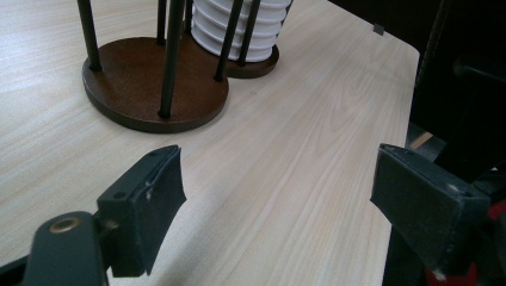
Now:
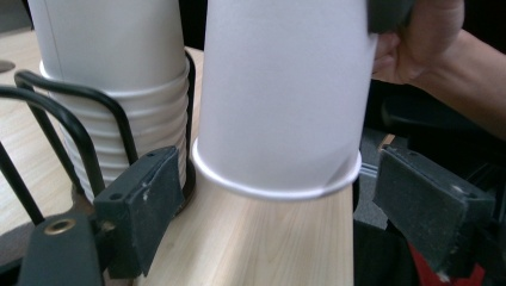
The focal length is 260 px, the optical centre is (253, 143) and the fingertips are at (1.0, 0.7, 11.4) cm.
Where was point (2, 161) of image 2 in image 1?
out of view
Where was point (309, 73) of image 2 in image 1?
out of view
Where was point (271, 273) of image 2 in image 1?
[333, 139]
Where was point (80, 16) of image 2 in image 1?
out of view
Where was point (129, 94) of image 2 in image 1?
out of view
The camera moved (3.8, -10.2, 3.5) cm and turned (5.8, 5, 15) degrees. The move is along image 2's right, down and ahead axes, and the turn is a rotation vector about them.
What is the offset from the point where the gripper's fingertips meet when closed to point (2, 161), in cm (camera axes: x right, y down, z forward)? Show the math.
Same point in image 1: out of view, so can't triangulate
Estimated depth ≈ 15.1 cm
Right of the camera = (x - centre x) * depth / focal length = (2 - 253) * 15.1 / 260 = -14.6 cm
Down from the camera = (y - centre y) * depth / focal length = (161 - 143) * 15.1 / 260 = 1.0 cm
Offset = (right, down, depth) - fingertips = (-14.6, 1.0, 15.1) - (1.0, 0.7, 11.4) = (-15.6, 0.3, 3.7) cm
Between the fingers? no
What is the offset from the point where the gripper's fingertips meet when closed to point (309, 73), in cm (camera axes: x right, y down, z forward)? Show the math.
Same point in image 1: out of view, so can't triangulate
Estimated depth ≈ 9.4 cm
Right of the camera = (x - centre x) * depth / focal length = (309 - 253) * 9.4 / 260 = 2.0 cm
Down from the camera = (y - centre y) * depth / focal length = (73 - 143) * 9.4 / 260 = -2.5 cm
Offset = (right, down, depth) - fingertips = (2.0, -2.5, 9.4) - (1.0, 0.7, 11.4) = (1.0, -3.2, -2.0) cm
Between the fingers? no
